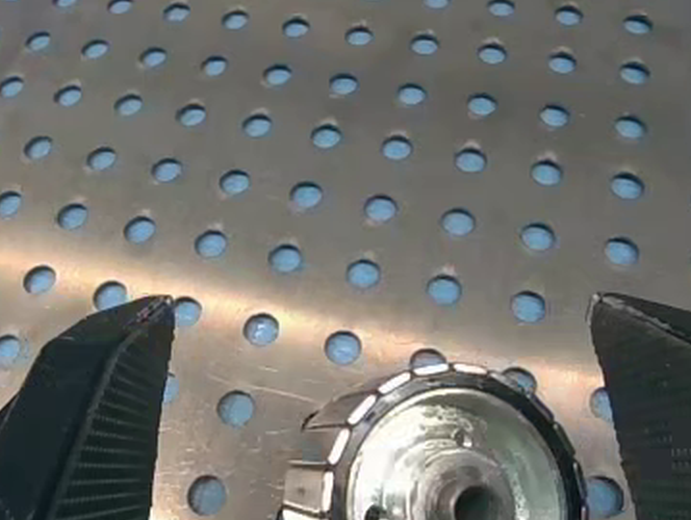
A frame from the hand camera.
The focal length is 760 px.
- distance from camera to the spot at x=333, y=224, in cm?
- The camera is 17.4 cm from the spot at x=333, y=224.
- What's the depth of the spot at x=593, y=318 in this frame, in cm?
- I'd say 11.1 cm.
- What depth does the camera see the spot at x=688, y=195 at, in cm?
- The camera is 17.9 cm from the spot at x=688, y=195.
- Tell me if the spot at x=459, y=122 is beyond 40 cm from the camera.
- No
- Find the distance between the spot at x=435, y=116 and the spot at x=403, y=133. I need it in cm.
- About 1.0 cm apart.
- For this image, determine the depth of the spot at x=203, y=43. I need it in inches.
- I'd estimate 8.0 in.
